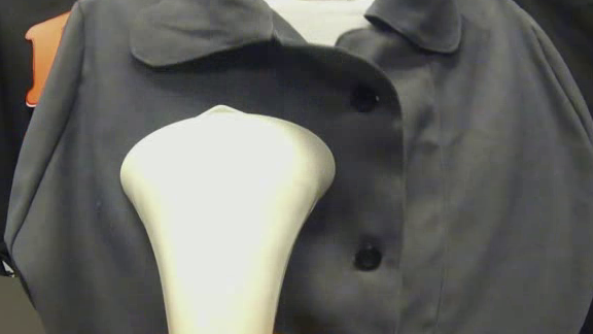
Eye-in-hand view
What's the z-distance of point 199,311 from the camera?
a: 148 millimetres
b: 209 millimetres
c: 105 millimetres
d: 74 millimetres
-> c
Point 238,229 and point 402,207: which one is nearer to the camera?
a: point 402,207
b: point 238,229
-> b
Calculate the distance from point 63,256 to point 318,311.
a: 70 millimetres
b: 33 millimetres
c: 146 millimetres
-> c
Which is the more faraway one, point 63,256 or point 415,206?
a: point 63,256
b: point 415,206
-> b
